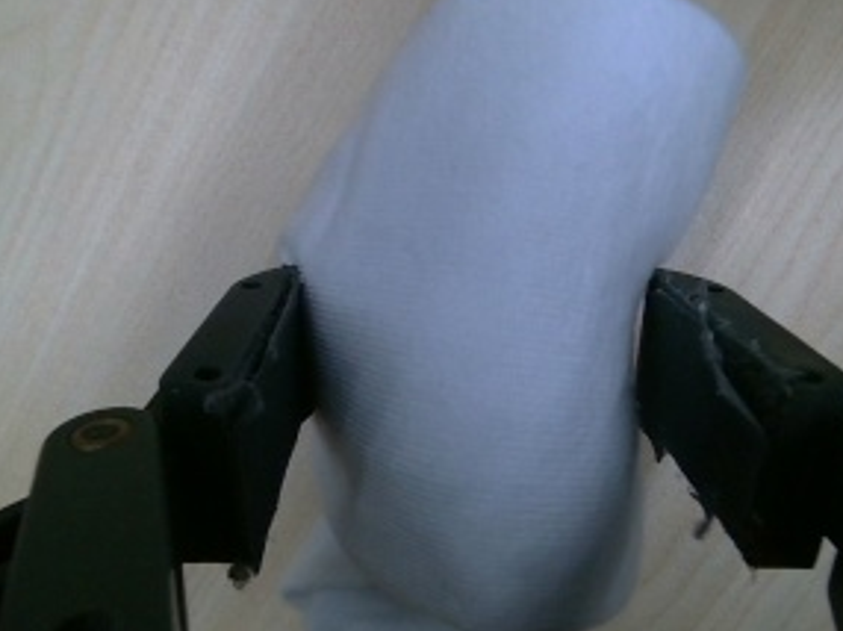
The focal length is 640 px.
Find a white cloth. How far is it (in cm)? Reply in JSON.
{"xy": [493, 216], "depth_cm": 8.6}
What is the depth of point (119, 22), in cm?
13.4
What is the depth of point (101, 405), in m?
0.137
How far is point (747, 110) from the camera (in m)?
0.123
